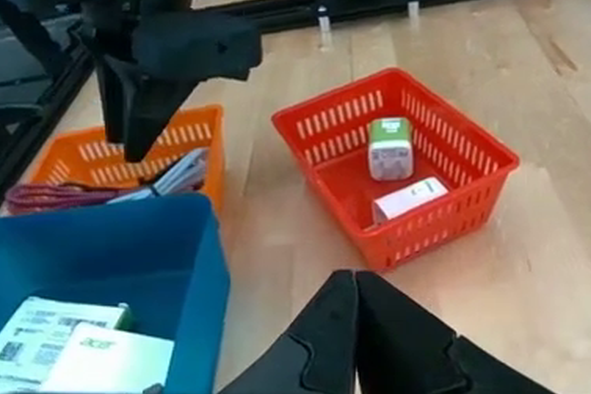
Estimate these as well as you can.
How much is the width of the small white-green block?
3.2 centimeters.

Estimate the actual length of the small white-green block.
4.8 centimeters.

Need the closer of the white box and the small white-green block to the camera.
The white box.

